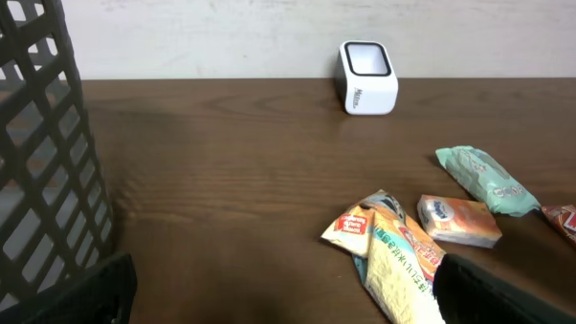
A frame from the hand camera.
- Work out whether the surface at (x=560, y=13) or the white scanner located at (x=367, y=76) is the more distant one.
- The surface at (x=560, y=13), by depth.
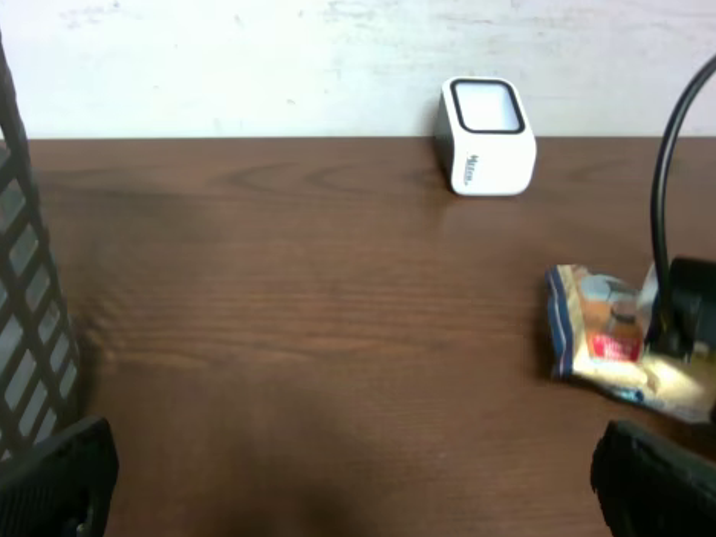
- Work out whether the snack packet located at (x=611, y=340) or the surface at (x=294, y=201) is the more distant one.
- The surface at (x=294, y=201), by depth.
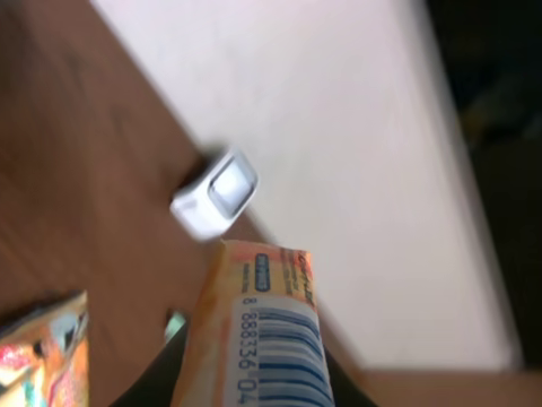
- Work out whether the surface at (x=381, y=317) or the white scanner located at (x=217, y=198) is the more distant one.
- The surface at (x=381, y=317), by depth.
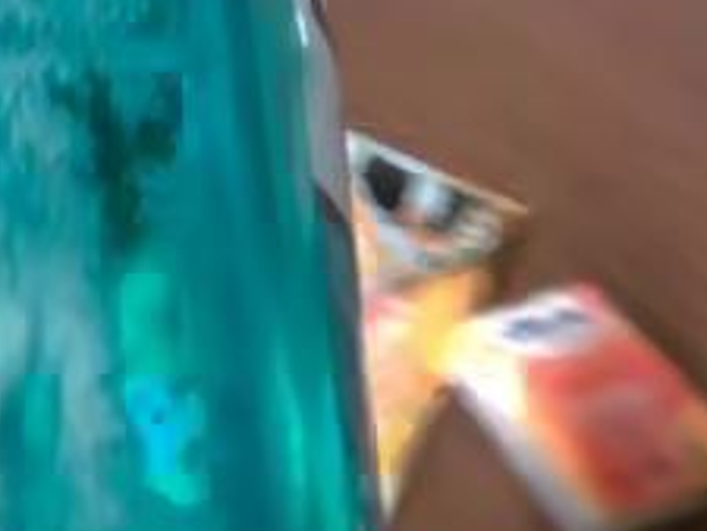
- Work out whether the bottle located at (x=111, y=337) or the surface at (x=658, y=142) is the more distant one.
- The surface at (x=658, y=142), by depth.
